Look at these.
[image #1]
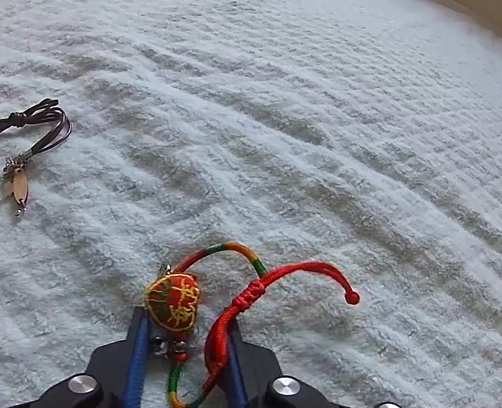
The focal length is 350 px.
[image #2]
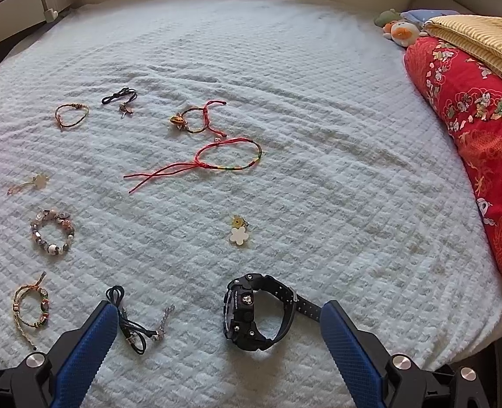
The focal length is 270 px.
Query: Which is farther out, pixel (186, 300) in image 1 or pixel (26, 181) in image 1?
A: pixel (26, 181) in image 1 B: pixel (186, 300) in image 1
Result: A
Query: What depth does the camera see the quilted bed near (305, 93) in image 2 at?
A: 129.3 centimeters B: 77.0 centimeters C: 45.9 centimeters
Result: C
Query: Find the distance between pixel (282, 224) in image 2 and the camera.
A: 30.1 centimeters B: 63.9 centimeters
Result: A
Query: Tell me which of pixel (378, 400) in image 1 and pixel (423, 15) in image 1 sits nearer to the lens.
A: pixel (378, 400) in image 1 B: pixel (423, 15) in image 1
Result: A
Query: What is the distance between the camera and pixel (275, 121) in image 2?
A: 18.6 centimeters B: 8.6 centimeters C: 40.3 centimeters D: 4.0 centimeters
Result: C
